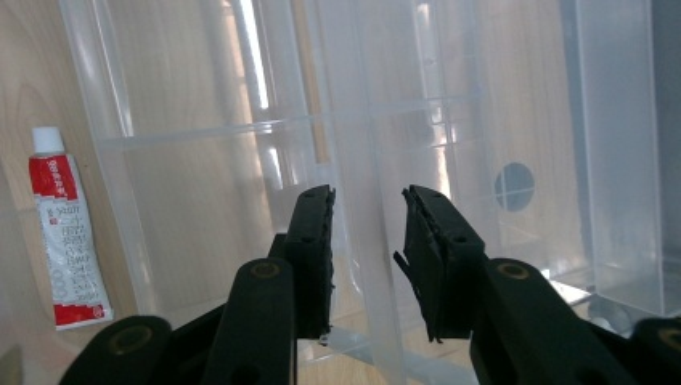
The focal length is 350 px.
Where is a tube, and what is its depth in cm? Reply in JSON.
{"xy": [68, 233], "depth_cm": 22.0}
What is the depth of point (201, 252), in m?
0.262
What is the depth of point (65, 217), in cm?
21.9
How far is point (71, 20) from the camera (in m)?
0.229
